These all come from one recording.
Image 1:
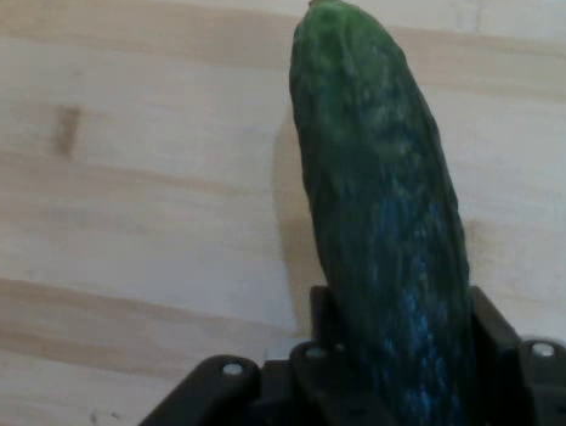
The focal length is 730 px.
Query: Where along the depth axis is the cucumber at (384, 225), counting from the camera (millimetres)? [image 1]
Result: ~154 mm
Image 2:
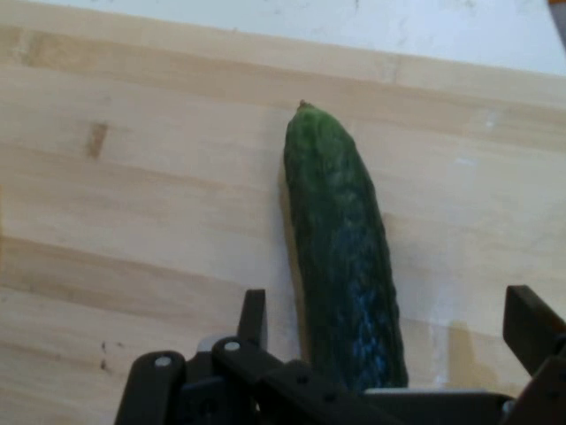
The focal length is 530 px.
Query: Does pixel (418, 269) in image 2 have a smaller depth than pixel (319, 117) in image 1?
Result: no
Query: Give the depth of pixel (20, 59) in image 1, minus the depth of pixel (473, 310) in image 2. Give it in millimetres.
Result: 49 mm
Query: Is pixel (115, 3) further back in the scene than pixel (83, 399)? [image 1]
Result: yes
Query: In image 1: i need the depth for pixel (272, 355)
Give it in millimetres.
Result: ~248 mm
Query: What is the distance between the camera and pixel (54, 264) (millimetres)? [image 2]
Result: ~263 mm
